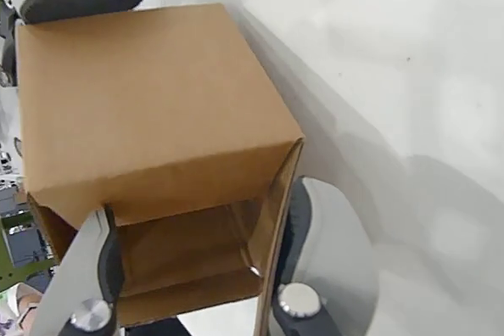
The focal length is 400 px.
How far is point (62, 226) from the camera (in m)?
0.133
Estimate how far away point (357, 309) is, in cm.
8.6
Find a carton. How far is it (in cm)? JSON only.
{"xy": [147, 105], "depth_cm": 12.4}
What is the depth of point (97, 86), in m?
0.129
